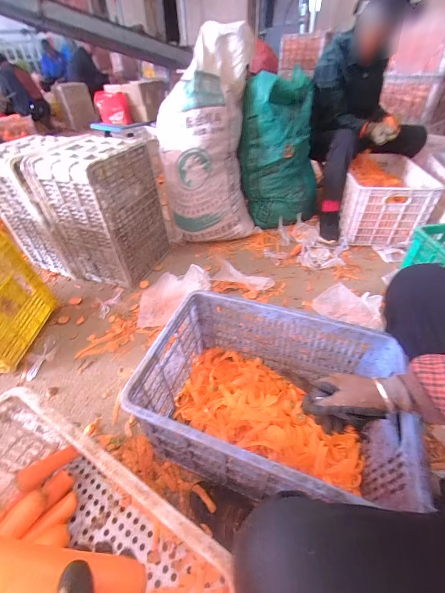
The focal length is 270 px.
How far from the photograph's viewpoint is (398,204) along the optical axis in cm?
111.9

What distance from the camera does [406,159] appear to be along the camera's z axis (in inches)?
52.69

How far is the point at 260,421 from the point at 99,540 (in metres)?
0.406

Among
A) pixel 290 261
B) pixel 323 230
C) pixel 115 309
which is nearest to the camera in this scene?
pixel 115 309

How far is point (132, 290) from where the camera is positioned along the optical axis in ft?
3.667

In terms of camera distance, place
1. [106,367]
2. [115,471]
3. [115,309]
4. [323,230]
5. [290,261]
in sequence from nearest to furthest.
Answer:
[115,471]
[106,367]
[115,309]
[290,261]
[323,230]

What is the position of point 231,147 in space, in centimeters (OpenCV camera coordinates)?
(3.9, -65.0, 116.1)

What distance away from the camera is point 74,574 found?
0.649 feet

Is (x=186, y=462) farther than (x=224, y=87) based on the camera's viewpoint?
No

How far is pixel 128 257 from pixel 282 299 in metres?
0.624

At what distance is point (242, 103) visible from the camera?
1095 mm

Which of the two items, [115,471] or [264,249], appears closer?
[115,471]

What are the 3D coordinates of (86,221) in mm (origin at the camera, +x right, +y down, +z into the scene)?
(-477, -265, 936)

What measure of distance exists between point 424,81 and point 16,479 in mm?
2668

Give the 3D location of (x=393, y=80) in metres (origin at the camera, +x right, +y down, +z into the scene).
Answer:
(1.052, -1.324, 1.634)

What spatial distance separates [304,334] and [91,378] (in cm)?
65.5

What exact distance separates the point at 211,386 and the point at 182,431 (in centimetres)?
30.0

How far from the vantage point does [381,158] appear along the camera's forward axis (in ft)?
4.447

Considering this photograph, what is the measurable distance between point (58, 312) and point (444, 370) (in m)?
1.155

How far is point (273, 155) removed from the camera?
1.178m

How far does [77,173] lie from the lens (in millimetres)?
825

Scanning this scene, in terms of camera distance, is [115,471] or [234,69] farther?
[234,69]

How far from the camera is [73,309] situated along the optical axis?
1.057m
